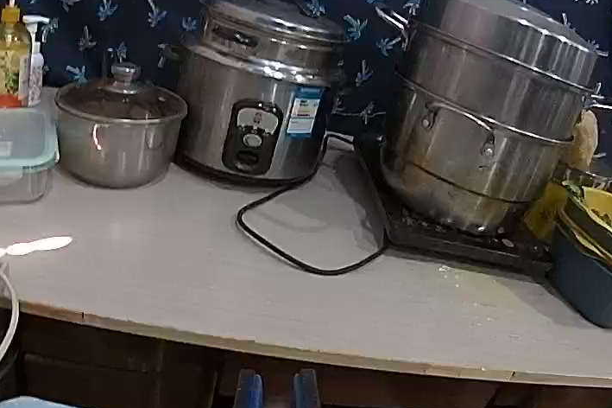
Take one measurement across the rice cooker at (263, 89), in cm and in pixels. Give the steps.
Real span ~ 22.6 cm
Endpoints: (180, 79), (333, 99)
Span in the image = sqrt((333 - 180)**2 + (99 - 79)**2) = 154 px
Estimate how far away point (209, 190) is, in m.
0.767
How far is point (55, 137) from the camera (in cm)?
65.7
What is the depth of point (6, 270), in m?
0.507
